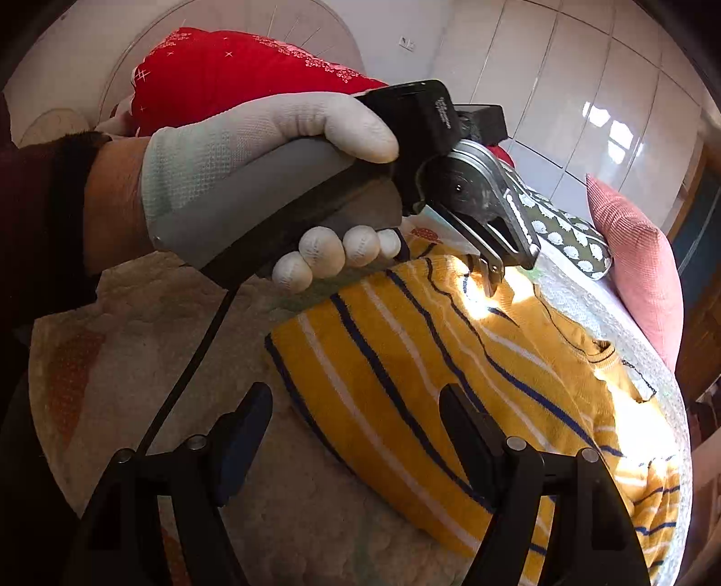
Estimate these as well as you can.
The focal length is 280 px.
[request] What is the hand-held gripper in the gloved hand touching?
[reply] the striped yellow garment
[request] Estimate, in the real 3D scene, the distance from point (366, 347) to the spot at (429, 375). Measure in m. Answer in JSON.
[reply] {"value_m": 0.037}
[request] Determine whether point (537, 267) is positioned at a distance of less than 0.2 meters from the camera. Answer in JSON.
[reply] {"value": false}
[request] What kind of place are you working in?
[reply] You are in a bedroom, working over a bed.
[request] Point (371, 310) or point (245, 130), farther from camera? Answer in JSON.
[reply] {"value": "point (371, 310)"}
[request] Depth comparison between point (298, 527) and point (393, 255): which is farther? Answer in JSON.
[reply] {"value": "point (393, 255)"}
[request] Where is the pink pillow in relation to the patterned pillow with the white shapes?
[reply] The pink pillow is next to the patterned pillow, on its right.
